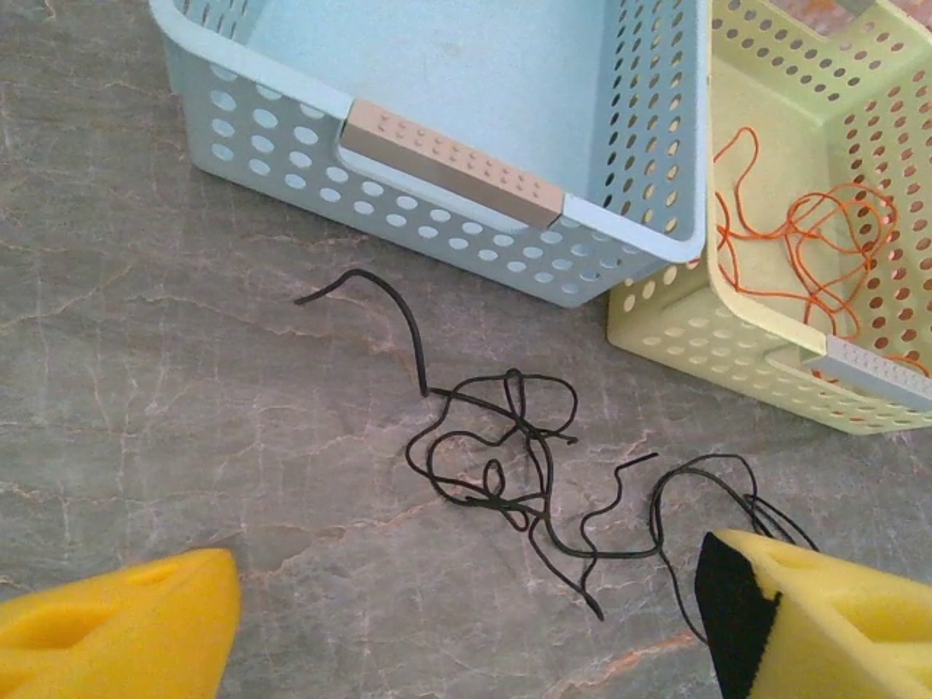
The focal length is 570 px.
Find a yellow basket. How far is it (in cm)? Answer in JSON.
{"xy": [839, 105], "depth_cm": 44.1}
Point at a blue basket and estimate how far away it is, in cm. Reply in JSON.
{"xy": [519, 141], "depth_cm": 31.8}
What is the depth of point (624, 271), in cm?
24.7
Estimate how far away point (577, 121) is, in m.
0.341
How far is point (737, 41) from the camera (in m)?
0.412
